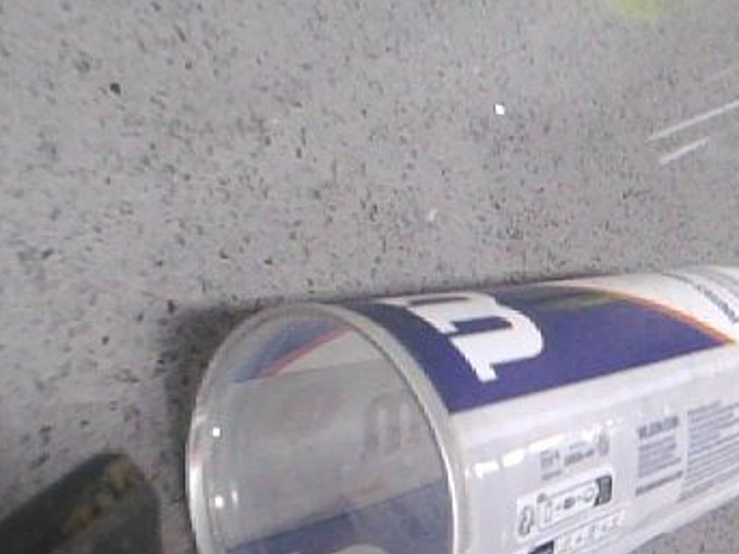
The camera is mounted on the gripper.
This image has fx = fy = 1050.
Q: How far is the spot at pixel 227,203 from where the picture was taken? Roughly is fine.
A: 11 in.
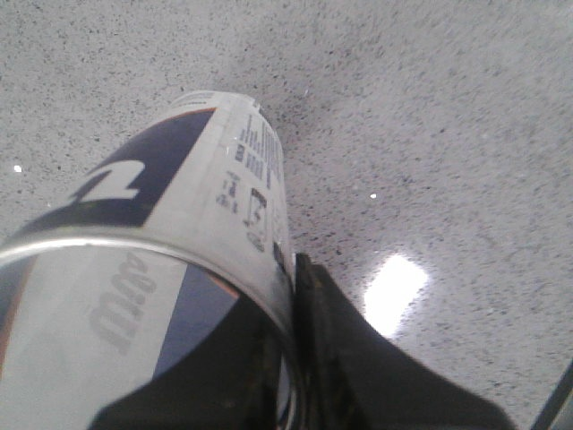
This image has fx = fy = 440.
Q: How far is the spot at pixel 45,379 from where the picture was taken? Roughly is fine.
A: 5 in.
